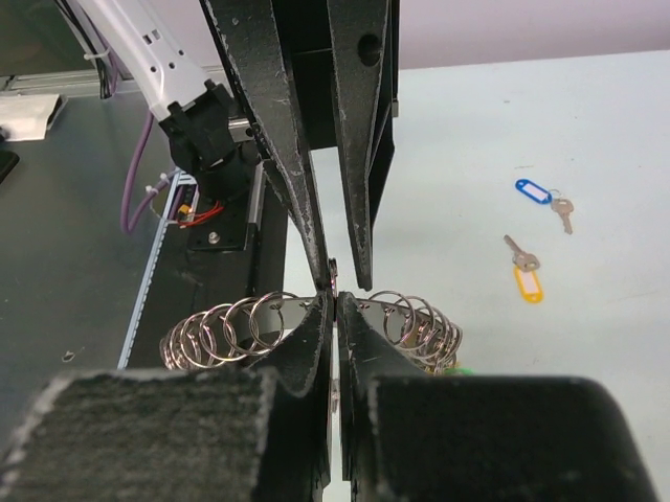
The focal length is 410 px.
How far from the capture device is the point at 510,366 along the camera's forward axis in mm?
395

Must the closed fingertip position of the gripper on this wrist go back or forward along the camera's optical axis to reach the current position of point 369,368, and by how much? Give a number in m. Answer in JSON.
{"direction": "back", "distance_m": 0.069}

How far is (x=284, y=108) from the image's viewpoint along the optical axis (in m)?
0.134

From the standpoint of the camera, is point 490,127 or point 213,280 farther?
point 490,127

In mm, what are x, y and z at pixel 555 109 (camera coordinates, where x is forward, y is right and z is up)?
(593, 315, 211)

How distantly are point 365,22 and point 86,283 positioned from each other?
0.490 meters

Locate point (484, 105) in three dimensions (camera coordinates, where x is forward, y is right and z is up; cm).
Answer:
(61.0, 21.6, 22.3)

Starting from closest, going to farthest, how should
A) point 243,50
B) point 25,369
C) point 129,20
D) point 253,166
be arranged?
point 243,50 < point 129,20 < point 25,369 < point 253,166

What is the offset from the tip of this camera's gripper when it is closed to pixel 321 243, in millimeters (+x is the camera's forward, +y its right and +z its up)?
(-3, -5, 21)

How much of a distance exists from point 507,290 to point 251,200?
32.9cm

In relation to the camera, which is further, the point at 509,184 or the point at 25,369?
the point at 509,184

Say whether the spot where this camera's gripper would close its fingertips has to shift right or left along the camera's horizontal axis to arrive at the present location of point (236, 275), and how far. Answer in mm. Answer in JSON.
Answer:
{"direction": "left", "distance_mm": 120}

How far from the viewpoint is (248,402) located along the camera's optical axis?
33 mm

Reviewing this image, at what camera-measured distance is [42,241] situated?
0.535 metres

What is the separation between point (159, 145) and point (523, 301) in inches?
21.74

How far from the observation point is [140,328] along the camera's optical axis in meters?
0.448

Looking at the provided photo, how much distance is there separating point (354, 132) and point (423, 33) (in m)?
0.641

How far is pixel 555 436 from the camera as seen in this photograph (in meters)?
0.031

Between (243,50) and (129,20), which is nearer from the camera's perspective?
(243,50)

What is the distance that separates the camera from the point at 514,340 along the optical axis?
408mm

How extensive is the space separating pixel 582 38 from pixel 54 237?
86.7 cm

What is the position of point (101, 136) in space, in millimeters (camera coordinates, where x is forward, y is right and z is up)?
(649, -382, 188)

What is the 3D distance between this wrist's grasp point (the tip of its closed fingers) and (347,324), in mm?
42

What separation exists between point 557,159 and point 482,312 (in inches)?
10.16

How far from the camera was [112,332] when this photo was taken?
0.451 m

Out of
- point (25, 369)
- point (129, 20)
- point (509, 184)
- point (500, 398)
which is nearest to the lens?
point (500, 398)

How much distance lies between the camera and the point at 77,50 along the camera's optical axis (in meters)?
0.738
